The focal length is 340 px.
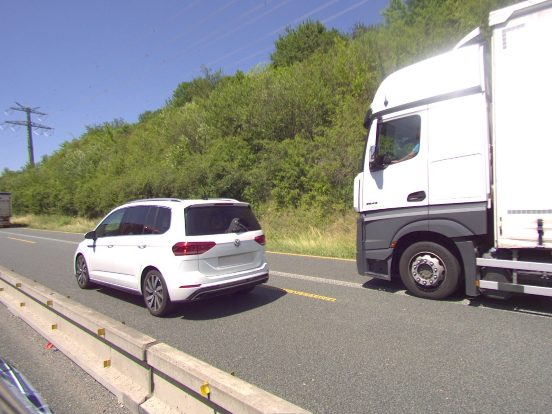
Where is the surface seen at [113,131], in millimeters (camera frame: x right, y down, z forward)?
(-26056, -11815, 56128)

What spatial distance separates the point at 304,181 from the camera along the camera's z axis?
16233 millimetres

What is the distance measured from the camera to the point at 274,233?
347cm

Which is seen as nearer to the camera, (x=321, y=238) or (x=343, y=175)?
(x=321, y=238)

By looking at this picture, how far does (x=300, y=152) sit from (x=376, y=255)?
37.3 feet

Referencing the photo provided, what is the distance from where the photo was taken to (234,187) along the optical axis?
61.5ft

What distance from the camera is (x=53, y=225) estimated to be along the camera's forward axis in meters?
36.8

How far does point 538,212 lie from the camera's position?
4.29 metres

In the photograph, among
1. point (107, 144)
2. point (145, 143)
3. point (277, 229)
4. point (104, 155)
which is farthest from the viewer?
point (107, 144)

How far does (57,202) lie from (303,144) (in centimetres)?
3315

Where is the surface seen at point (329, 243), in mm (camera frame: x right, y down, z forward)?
(599, 394, 3786)

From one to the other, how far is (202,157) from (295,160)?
359 inches

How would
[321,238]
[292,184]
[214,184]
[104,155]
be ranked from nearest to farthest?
[321,238]
[292,184]
[214,184]
[104,155]

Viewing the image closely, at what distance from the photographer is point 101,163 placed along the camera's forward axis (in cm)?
4061

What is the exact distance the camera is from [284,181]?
17.0 m

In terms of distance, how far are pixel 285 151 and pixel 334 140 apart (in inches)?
109

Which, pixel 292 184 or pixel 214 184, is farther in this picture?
pixel 214 184

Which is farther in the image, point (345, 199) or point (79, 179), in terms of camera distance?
point (79, 179)

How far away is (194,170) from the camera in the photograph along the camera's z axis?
67.8ft

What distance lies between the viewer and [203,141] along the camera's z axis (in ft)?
78.9

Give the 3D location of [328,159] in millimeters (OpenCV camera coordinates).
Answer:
(2277, -1996, 14839)

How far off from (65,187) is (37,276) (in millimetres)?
32299

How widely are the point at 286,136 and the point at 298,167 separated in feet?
14.0
